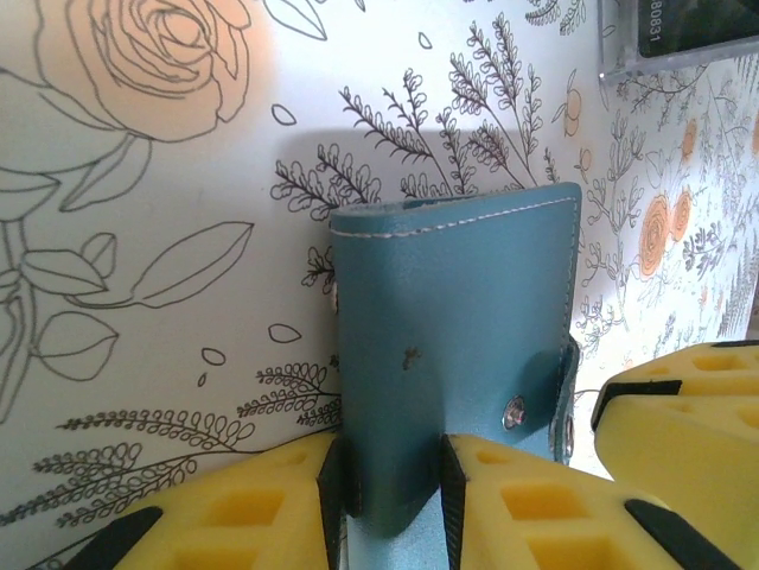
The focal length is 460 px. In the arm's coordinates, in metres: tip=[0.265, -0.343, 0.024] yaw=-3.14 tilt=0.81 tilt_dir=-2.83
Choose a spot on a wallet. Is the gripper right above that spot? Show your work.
Wallet: pixel (457, 285)
Going straight down, the gripper lands at: (392, 455)
Gap right in the picture ≈ 0.008 m
Gap up in the picture ≈ 0.036 m
Picture right, in the arm's axes = (cos(yaw), sin(yaw)) = (cos(-3.14), sin(-3.14)) = (-1.000, -0.002)
Picture up, in the arm's axes = (-sin(yaw), cos(yaw)) = (0.002, -1.000)
Move = gap right × picture right + gap up × picture up = 0.008 × (-1.000, -0.002) + 0.036 × (0.002, -1.000) = (-0.008, -0.036) m
Target = tip + move = (0.265, -0.343) + (-0.008, -0.036) = (0.257, -0.379) m
Length of the move = √((-0.008)² + (-0.036)²) = 0.037 m
Lined up (within 0.02 m)? 0.037 ≥ 0.02, so no
